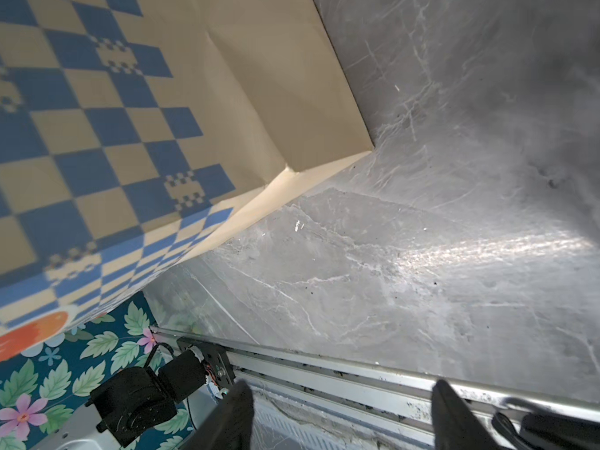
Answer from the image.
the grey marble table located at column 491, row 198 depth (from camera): 13.7 cm
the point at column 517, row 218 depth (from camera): 13.2 cm
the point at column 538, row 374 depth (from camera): 14.8 cm
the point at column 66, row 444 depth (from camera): 42.2 cm
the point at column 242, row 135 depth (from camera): 12.9 cm
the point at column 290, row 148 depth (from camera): 14.0 cm
